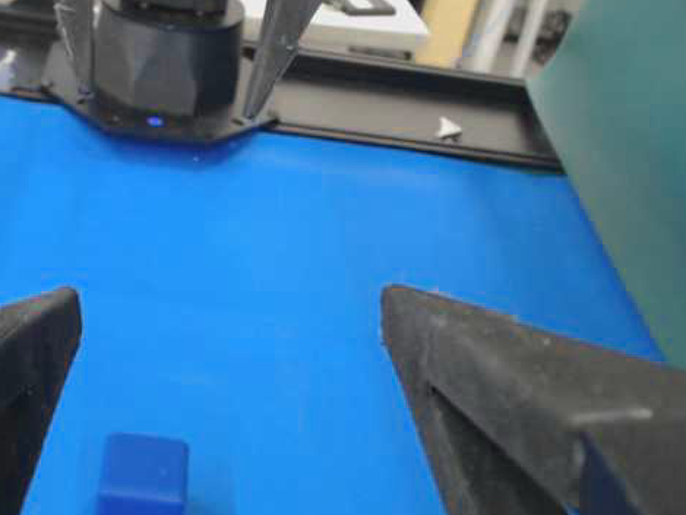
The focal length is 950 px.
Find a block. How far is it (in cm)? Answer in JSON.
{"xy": [142, 490], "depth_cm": 40.8}
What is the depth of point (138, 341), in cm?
55.8
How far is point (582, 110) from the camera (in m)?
0.818
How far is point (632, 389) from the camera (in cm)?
9.6
